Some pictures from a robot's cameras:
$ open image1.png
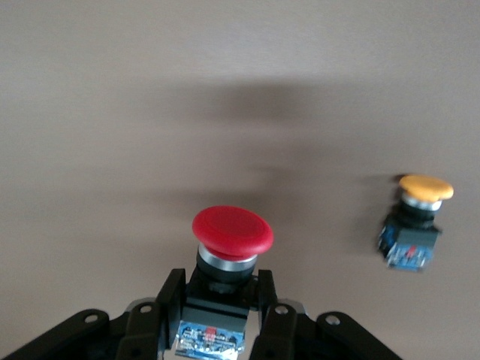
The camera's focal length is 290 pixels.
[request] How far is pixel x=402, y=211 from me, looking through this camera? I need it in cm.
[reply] approximately 24.8 centimetres
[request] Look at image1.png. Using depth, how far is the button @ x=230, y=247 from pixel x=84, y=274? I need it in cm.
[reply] approximately 26.2 centimetres
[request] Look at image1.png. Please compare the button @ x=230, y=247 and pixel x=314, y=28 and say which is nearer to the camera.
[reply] the button @ x=230, y=247
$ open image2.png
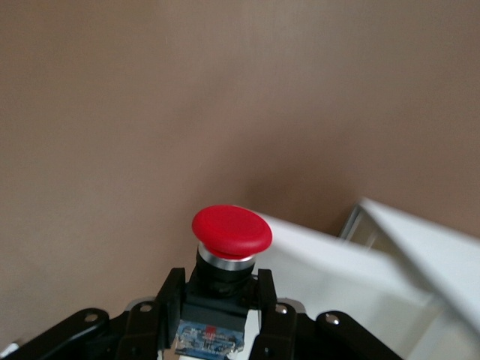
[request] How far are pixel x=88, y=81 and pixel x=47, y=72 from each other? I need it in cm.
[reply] approximately 5.8 centimetres
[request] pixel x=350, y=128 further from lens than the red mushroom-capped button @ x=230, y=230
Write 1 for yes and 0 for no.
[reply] 1
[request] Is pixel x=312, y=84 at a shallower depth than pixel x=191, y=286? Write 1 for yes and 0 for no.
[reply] 0
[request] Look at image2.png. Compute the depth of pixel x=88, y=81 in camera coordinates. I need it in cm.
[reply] approximately 39.2 centimetres
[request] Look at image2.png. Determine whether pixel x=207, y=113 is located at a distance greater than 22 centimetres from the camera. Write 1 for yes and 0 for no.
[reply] 1
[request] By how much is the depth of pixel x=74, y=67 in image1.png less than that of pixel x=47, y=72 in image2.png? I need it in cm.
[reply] 14.4 centimetres
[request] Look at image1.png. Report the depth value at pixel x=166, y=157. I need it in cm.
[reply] approximately 26.8 centimetres
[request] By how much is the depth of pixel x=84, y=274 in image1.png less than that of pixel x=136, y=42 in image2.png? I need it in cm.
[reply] 5.3 centimetres
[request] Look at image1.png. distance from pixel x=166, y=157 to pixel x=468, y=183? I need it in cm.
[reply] approximately 27.0 centimetres
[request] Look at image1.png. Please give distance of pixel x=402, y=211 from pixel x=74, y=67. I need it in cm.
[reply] approximately 30.7 centimetres
